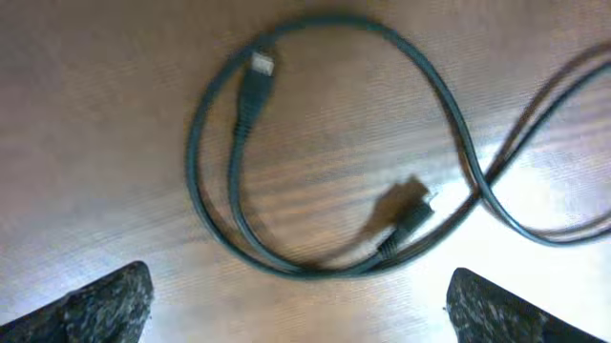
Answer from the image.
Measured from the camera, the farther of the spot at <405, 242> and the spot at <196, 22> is the spot at <405, 242>.
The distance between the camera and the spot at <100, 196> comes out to 17 centimeters.
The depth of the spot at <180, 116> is 17 centimeters.
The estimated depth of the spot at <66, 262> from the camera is 18 centimeters.
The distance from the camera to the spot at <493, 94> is 19 centimeters.
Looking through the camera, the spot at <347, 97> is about 18 centimeters away.
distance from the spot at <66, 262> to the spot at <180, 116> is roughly 11 centimeters
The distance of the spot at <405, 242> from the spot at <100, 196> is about 19 centimeters.
